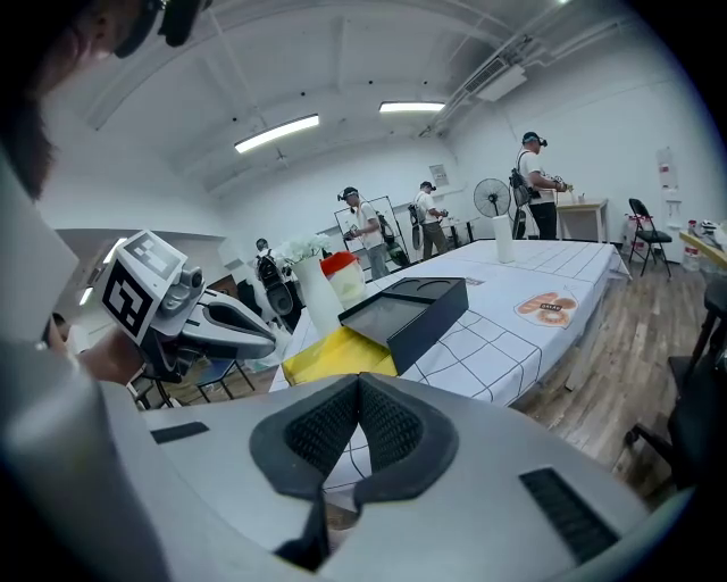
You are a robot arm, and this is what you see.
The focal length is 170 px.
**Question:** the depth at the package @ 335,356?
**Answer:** Approx. 0.386 m.

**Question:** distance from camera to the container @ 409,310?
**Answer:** Approx. 0.355 m.

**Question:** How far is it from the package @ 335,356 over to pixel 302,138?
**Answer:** Approx. 3.789 m.

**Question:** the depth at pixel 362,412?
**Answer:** Approx. 0.094 m.

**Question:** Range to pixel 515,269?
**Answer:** Approx. 0.458 m.

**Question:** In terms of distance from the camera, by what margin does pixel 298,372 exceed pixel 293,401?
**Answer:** Approx. 0.283 m.

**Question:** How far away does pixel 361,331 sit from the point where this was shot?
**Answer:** Approx. 0.347 m.

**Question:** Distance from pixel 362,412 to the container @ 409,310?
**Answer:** Approx. 0.280 m.

